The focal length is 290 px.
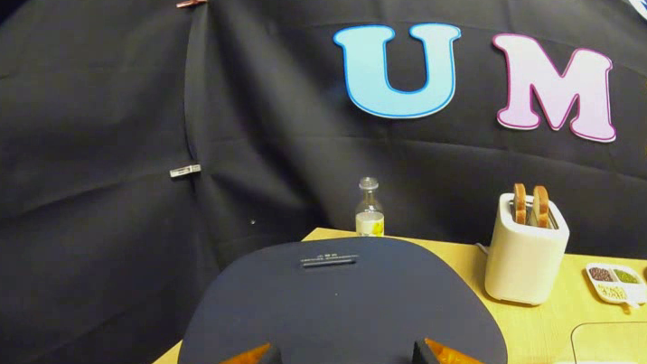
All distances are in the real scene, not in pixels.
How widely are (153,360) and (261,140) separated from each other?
0.868 meters

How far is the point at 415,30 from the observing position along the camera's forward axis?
25.62 inches

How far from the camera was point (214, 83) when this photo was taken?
0.885 meters

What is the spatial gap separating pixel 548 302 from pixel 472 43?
709 millimetres

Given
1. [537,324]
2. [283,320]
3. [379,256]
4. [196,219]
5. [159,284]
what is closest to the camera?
[283,320]

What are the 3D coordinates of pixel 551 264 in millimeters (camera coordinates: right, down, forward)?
(376, 136, 349)

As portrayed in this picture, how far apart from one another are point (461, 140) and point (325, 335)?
0.653m

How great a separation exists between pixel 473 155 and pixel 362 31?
488 mm

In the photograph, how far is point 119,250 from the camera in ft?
2.080

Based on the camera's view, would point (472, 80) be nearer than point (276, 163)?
Yes

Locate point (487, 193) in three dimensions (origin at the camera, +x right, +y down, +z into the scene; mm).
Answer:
(416, 19, 655)

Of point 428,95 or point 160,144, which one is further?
point 160,144

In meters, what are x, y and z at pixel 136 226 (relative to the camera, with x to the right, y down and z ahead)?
(-0.539, 0.115, 0.698)

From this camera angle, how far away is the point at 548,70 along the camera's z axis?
0.525 meters

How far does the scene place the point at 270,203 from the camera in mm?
897

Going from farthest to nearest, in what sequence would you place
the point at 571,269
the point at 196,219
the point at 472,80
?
the point at 196,219 → the point at 472,80 → the point at 571,269

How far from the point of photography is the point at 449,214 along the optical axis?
2.308 ft

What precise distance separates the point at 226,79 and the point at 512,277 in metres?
0.994

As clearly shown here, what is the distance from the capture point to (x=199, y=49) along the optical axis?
85.7 cm

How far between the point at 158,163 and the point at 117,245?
0.299 m

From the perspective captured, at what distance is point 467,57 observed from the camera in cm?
61.7

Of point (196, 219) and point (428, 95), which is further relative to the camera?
point (196, 219)

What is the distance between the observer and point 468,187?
2.211 feet
